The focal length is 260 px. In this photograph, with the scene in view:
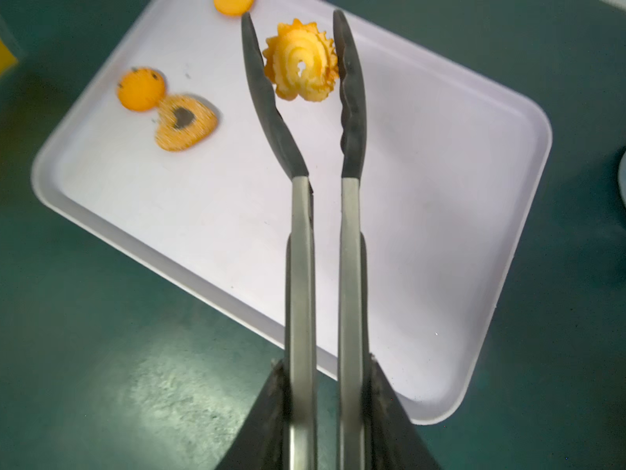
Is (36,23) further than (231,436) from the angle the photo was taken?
Yes

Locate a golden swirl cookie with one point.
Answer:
[301, 61]

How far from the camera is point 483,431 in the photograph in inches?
7.57

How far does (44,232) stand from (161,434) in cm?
17.9

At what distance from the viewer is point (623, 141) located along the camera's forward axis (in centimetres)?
22.9

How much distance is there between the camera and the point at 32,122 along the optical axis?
24.5cm

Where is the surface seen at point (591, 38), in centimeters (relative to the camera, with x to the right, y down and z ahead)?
(28.1, -18.5, 24.8)

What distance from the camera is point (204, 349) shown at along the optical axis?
0.209m

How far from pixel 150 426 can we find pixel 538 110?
1.327 ft

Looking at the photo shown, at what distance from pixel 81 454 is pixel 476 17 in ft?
1.596

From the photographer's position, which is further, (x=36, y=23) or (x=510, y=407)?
(x=36, y=23)

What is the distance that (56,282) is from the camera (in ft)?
0.726

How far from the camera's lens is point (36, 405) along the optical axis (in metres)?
0.207

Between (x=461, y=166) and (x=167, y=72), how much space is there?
28.1 cm

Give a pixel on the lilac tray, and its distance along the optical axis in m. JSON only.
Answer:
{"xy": [426, 204], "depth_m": 0.221}

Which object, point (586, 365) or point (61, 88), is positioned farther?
point (61, 88)

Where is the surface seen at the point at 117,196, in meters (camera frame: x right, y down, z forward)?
(-0.165, -0.031, 0.229)

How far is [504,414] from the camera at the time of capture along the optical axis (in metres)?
0.194

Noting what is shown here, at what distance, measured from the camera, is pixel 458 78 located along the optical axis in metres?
0.240
